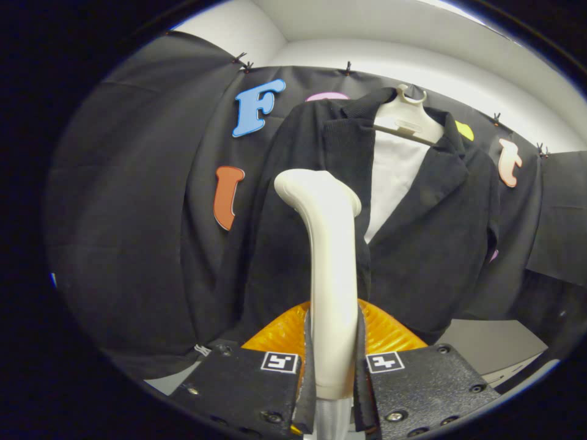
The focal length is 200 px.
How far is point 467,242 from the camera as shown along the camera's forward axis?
189mm

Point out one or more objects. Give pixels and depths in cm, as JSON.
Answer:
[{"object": "dark corduroy jacket", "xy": [430, 244], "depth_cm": 19.7}, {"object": "cream plastic garment steamer", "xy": [329, 257], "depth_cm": 12.0}]

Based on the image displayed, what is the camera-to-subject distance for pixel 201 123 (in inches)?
27.74

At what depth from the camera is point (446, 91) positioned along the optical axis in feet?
1.76

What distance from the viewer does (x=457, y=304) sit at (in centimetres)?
18.4

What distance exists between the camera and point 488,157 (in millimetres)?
195

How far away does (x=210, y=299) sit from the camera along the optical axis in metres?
0.90

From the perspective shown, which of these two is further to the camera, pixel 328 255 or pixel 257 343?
pixel 328 255

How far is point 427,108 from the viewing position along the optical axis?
23.1 centimetres

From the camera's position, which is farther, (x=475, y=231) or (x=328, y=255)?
(x=475, y=231)

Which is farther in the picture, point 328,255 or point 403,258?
point 403,258

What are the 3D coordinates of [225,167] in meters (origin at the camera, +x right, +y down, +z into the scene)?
(-0.307, -0.258, 0.795)

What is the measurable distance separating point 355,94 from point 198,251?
110.1 cm

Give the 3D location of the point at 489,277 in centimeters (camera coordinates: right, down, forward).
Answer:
(91.5, 33.2, 54.3)

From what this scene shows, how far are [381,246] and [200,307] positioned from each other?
1.04 metres

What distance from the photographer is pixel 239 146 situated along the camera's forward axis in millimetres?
768

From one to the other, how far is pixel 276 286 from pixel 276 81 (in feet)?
3.12

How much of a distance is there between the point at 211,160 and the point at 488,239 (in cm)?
95.4
